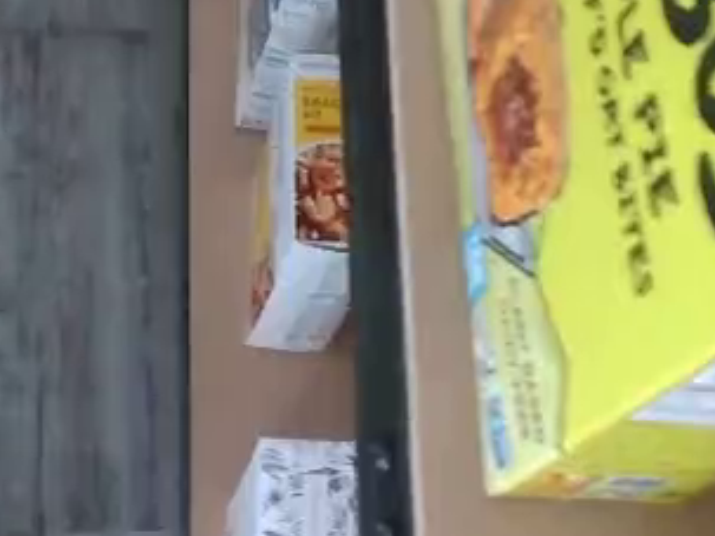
Of the surface at 612,489 and the surface at 197,159, which has the smaller depth?
Going with the surface at 612,489.
the depth at the surface at 246,178 (cm)?
106.8 cm.
How far is the surface at 501,305 from me, looking through this camera (cm)?
Maybe 32.6 cm.
